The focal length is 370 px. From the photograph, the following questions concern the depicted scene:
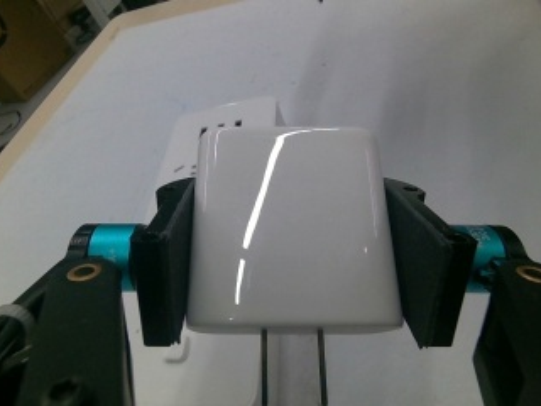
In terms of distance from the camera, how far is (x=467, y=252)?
69 mm

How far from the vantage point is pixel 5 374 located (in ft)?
0.189

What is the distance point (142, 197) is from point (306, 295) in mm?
247

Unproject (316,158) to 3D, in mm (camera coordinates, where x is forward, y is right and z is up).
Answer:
(93, 12, 11)

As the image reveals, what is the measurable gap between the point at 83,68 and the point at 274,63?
1.045 feet

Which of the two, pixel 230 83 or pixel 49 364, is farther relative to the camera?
pixel 230 83

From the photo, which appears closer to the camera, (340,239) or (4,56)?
(340,239)

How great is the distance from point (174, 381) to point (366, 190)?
13.1cm

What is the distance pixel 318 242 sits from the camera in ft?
0.278

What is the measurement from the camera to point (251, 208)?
0.290 ft

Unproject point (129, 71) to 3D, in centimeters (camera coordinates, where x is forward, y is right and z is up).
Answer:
(46.8, -18.4, 17.0)

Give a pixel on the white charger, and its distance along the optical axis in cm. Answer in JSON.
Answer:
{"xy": [293, 229], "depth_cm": 8.6}

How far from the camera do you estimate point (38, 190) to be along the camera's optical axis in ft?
1.157

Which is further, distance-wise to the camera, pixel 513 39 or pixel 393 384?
pixel 513 39

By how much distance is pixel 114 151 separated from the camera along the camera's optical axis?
0.358 metres

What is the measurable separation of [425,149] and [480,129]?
0.038m

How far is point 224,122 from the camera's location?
0.284m

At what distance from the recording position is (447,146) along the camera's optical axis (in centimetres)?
24.6
